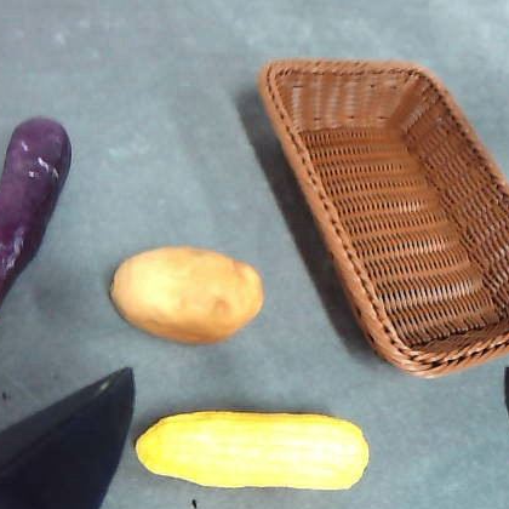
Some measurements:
forward fingertip travel left to the basket at pixel (453, 281): 12.9 inches
depth to the potato at pixel (189, 295): 13.0 inches
wrist image vertical delta from the gripper axis to the corn at pixel (211, 449): down: 5.0 inches
